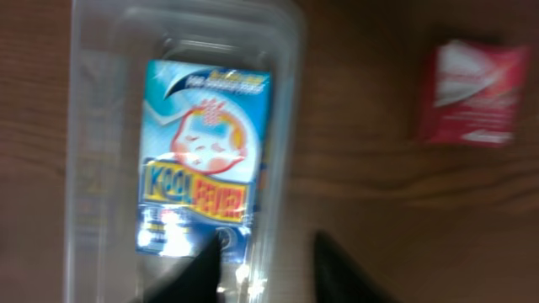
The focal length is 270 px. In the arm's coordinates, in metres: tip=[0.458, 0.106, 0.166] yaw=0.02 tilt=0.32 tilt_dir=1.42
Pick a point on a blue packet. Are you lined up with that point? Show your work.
Blue packet: pixel (206, 101)
Spot straight below the gripper: (259, 171)
Offset right in the picture ≈ -0.044 m
Offset up in the picture ≈ 0.059 m
Picture right, in the arm's axes = (cos(yaw), sin(yaw)) = (cos(0.02), sin(0.02)) = (1.000, 0.020)
Picture up, in the arm's axes = (-sin(yaw), cos(yaw)) = (-0.020, 1.000)
Move = offset right · picture right + offset up · picture up = -0.044 · (1.000, 0.020) + 0.059 · (-0.020, 1.000) = (-0.045, 0.058) m
Goal = tip + move = (0.458, 0.106) + (-0.045, 0.058) = (0.413, 0.164) m
Distance to move = √((-0.045)² + 0.058²) = 0.073 m
Lined up (within 0.02 m)? 0.073 ≥ 0.02, so no
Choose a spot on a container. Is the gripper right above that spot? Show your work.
Container: pixel (242, 34)
Spot straight below the gripper: (259, 171)
Offset right in the picture ≈ -0.016 m
Offset up in the picture ≈ 0.122 m
Picture right, in the arm's axes = (cos(yaw), sin(yaw)) = (cos(0.02), sin(0.02)) = (1.000, 0.020)
Picture up, in the arm's axes = (-sin(yaw), cos(yaw)) = (-0.020, 1.000)
Move = offset right · picture right + offset up · picture up = -0.016 · (1.000, 0.020) + 0.122 · (-0.020, 1.000) = (-0.018, 0.122) m
Goal = tip + move = (0.458, 0.106) + (-0.018, 0.122) = (0.440, 0.228) m
Distance to move = √((-0.018)² + 0.122²) = 0.123 m
Lined up (within 0.02 m)? 0.123 ≥ 0.02, so no
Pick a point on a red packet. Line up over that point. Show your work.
Red packet: pixel (476, 71)
Spot straight below the gripper: (259, 171)
Offset right in the picture ≈ 0.185 m
Offset up in the picture ≈ 0.086 m
Picture right, in the arm's axes = (cos(yaw), sin(yaw)) = (cos(0.02), sin(0.02)) = (1.000, 0.020)
Picture up, in the arm's axes = (-sin(yaw), cos(yaw)) = (-0.020, 1.000)
Move = offset right · picture right + offset up · picture up = 0.185 · (1.000, 0.020) + 0.086 · (-0.020, 1.000) = (0.183, 0.090) m
Goal = tip + move = (0.458, 0.106) + (0.183, 0.090) = (0.641, 0.196) m
Distance to move = √(0.183² + 0.090²) = 0.204 m
Already lined up (within 0.02 m)? 0.204 ≥ 0.02, so no
